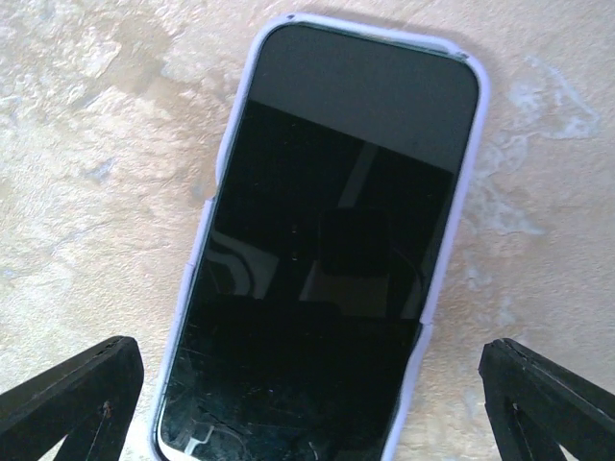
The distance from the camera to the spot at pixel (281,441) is 115 mm.
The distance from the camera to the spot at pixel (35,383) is 68 mm.
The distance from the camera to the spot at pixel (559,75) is 120 mm.
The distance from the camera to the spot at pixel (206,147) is 132 mm.
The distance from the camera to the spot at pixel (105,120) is 136 mm.
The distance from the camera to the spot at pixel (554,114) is 120 mm.
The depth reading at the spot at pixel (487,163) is 122 mm.
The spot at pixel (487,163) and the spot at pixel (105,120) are 134 mm apart.
